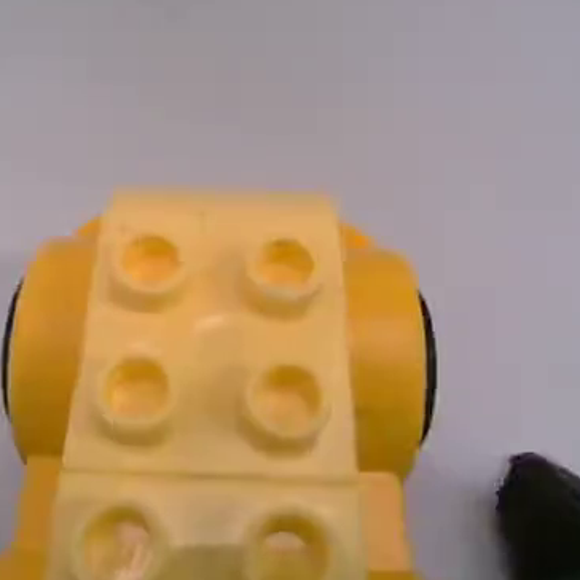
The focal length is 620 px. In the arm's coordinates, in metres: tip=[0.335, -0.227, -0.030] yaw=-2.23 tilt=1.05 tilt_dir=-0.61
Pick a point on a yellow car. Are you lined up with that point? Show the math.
Yellow car: at (215, 405)
Going straight down, the gripper lands at: (206, 493)
Error right in the picture ≈ 0.003 m
Error up in the picture ≈ 0.002 m
Picture right, in the arm's axes = (cos(yaw), sin(yaw)) = (cos(-2.23), sin(-2.23)) = (-0.612, -0.790)
Picture up, in the arm's axes = (-sin(yaw), cos(yaw)) = (0.790, -0.612)
Move = error right × picture right + error up × picture up = 0.003 × (-0.612, -0.790) + 0.002 × (0.790, -0.612) = (0.000, -0.004) m
Target = tip + move = (0.335, -0.227) + (0.000, -0.004) = (0.335, -0.231) m
Distance to move = √(0.000² + (-0.004)²) = 0.004 m
Lined up (within 0.02 m)? 0.004 < 0.02, so yes
